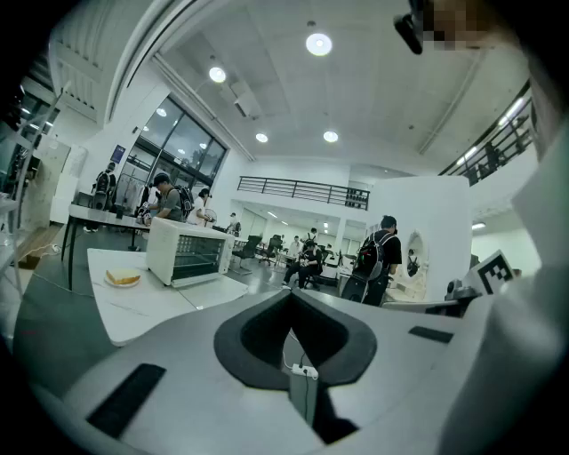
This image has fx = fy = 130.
please estimate depth for the surface at column 243, row 107
Reply in plain English.
Answer: It's about 10.5 ft away.
From the camera's point of view, is the surface at column 176, row 151 more than 20 ft away? Write 1 for yes and 0 for no.
Answer: 0
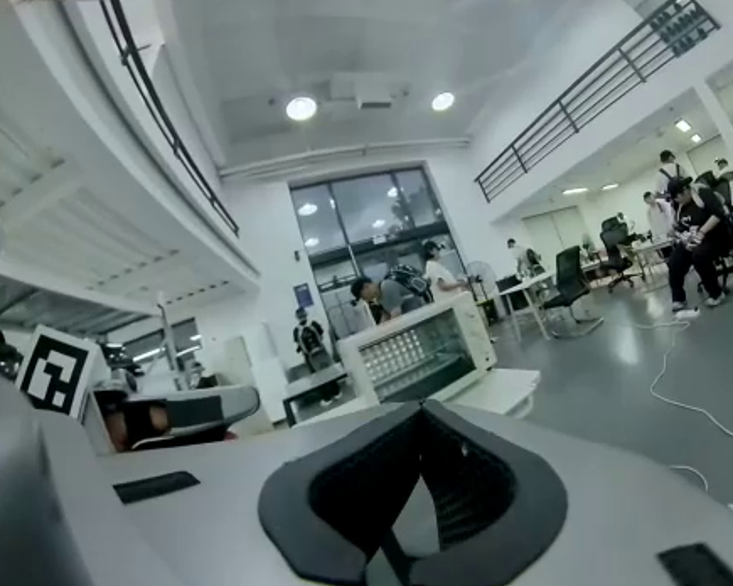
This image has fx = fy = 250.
please estimate depth for the surface at column 447, row 221
Reply in plain English.
Answer: It's about 17.8 ft away.
From the camera's point of view, is the surface at column 371, row 159 more than 40 ft away? Write 1 for yes and 0 for no.
Answer: 0
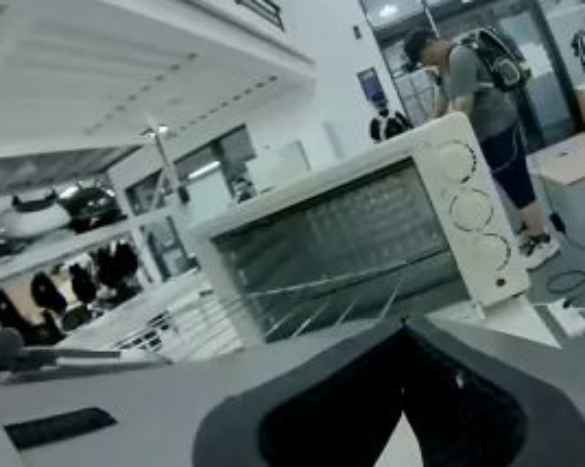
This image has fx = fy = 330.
please estimate depth for the surface at column 306, row 228
Reply in plain English.
Answer: It's about 2.3 ft away.
From the camera's point of view, is the surface at column 260, row 241 more than 3 ft away? Write 1 for yes and 0 for no.
Answer: 0
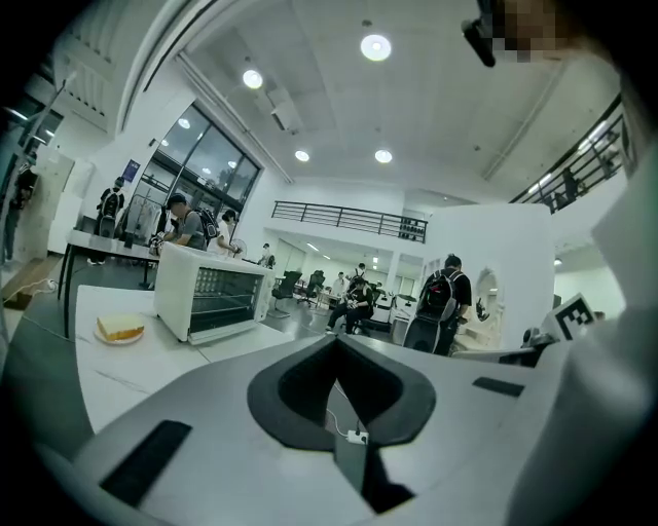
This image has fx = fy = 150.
please estimate depth for the surface at column 371, row 135
Reply in plain English.
Answer: It's about 11.4 ft away.
From the camera's point of view, is the surface at column 438, row 282 more than 10 ft away? Write 1 for yes and 0 for no.
Answer: 0
